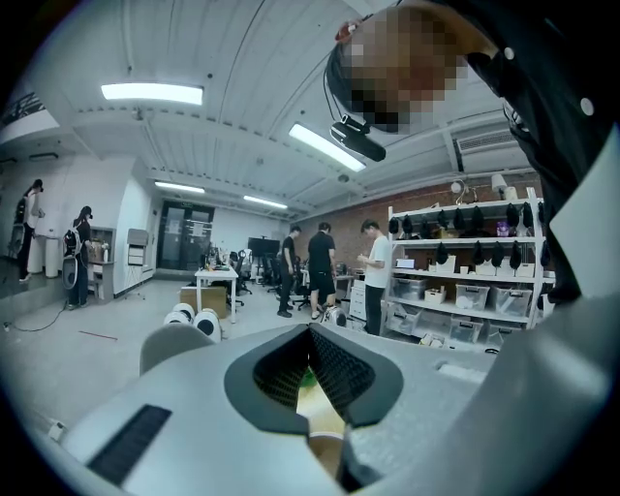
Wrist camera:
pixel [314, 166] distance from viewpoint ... 256.3 centimetres
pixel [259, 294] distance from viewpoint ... 395.5 centimetres
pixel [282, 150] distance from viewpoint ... 218.0 centimetres
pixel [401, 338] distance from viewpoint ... 180.6 centimetres
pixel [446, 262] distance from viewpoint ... 148.0 centimetres
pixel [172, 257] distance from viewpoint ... 420.5 centimetres
